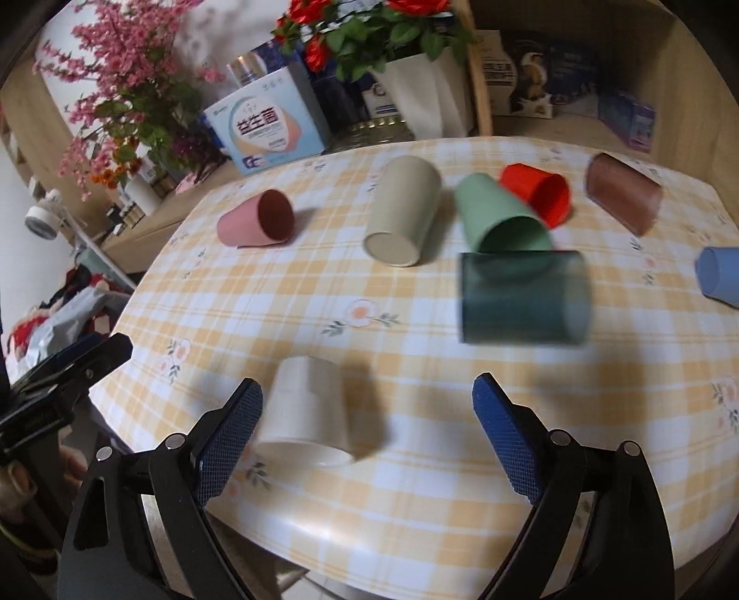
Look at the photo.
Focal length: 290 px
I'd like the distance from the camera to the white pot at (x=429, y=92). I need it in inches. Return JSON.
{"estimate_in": 14.2}
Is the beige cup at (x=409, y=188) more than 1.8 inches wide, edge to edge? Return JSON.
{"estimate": true}
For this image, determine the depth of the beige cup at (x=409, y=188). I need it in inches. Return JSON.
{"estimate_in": 9.9}
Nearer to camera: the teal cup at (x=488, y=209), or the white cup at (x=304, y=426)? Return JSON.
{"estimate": "white cup"}
